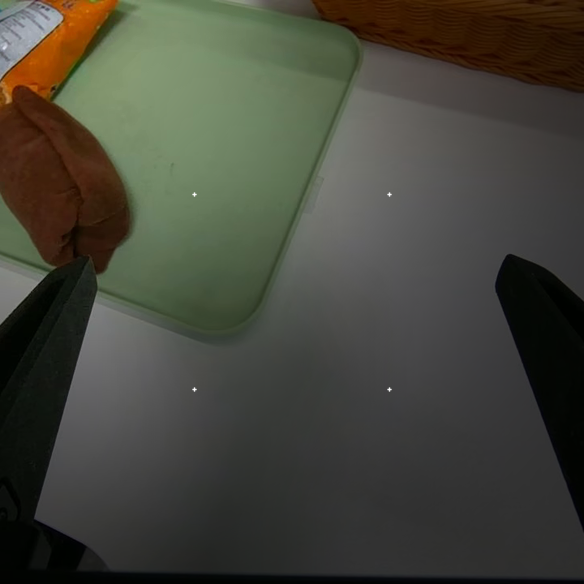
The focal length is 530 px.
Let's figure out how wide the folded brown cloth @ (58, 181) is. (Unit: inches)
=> 2.9 inches.
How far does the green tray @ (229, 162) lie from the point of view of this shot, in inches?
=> 15.3 inches.
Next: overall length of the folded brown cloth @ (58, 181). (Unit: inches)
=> 5.0 inches.
